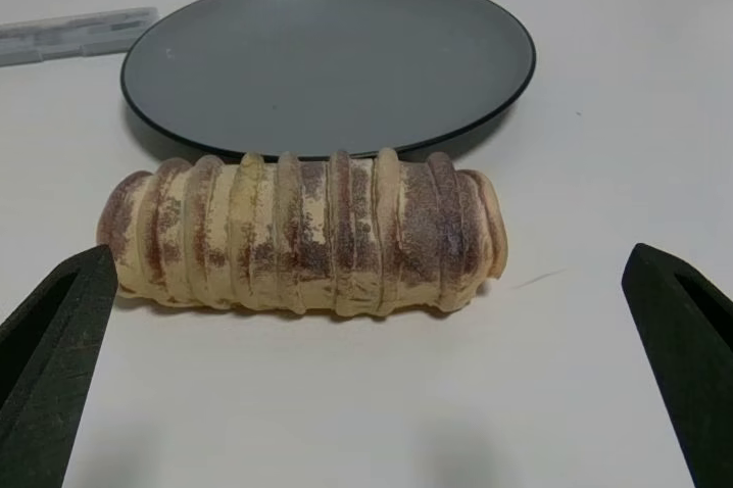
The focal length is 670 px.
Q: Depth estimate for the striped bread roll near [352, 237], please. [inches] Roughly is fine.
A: 9 inches
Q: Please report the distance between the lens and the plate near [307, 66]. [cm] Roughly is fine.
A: 39 centimeters
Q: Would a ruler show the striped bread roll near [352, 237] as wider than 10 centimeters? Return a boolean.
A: False
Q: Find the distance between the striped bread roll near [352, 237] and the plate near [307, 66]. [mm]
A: 194 millimeters
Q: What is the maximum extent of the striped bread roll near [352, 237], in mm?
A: 150 millimeters
